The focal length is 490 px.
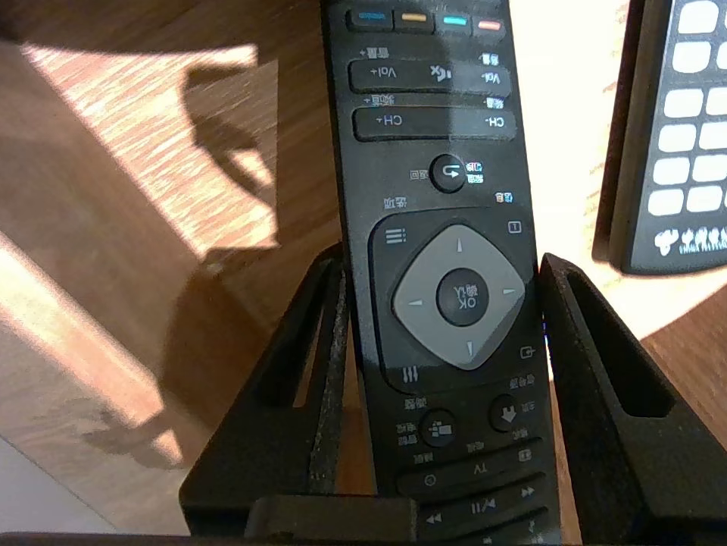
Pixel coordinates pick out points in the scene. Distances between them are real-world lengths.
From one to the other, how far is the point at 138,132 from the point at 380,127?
103 mm

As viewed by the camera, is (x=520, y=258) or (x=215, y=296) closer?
(x=520, y=258)

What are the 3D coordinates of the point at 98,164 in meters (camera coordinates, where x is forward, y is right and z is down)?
(0.152, -0.077, -0.032)

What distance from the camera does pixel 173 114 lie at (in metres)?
0.16

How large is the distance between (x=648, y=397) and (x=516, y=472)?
3.7 centimetres

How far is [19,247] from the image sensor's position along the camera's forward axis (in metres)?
0.11

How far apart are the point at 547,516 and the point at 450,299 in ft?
0.16

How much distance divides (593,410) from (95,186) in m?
0.14

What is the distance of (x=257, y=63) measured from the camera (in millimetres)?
154

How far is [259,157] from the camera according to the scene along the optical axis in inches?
6.54

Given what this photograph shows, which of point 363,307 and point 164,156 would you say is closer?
point 363,307

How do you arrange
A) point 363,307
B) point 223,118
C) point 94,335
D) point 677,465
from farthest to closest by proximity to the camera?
point 223,118 > point 94,335 > point 363,307 > point 677,465

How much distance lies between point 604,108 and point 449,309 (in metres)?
0.12

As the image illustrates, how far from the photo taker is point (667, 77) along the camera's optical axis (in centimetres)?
14.0

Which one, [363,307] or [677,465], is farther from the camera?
[363,307]

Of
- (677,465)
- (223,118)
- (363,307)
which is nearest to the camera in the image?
(677,465)

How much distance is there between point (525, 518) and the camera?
3.69 inches

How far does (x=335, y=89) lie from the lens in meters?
0.09

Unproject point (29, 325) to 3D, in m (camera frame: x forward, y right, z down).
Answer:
(0.112, -0.071, 0.011)

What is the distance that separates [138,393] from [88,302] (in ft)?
0.08

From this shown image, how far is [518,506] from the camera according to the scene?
0.09m

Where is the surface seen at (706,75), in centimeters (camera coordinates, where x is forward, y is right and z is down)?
(13.9, 10.3, -6.0)

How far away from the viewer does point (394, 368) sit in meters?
0.09
